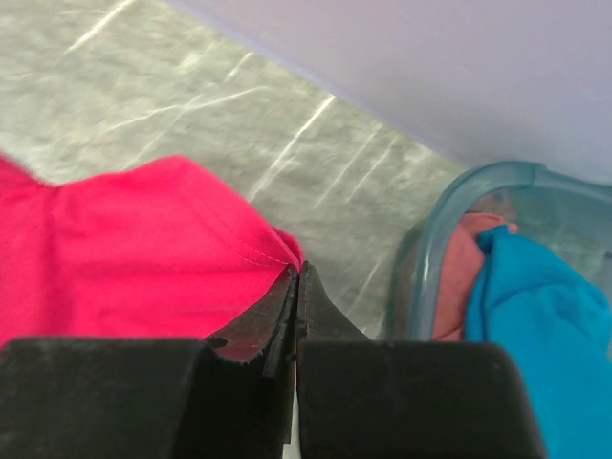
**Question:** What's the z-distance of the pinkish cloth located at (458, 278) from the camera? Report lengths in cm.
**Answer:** 27.1 cm.

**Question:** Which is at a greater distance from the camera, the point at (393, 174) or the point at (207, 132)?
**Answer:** The point at (393, 174).

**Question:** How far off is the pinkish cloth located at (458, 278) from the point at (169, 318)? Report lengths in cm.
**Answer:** 19.5 cm.

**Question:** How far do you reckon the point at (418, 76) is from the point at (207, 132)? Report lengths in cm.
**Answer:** 14.8 cm.

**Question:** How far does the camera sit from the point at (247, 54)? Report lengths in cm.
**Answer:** 27.4 cm.

